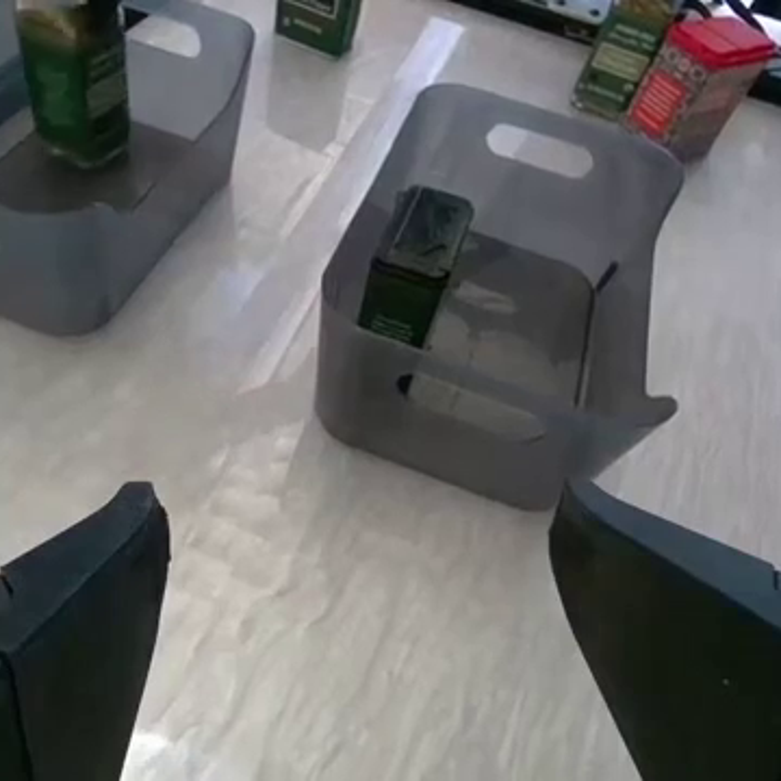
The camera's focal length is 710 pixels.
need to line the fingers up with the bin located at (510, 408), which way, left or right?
right
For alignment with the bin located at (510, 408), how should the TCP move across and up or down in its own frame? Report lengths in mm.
right by 70 / down by 37
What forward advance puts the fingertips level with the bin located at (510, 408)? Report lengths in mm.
147
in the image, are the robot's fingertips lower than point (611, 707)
no
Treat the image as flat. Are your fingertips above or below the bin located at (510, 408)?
below
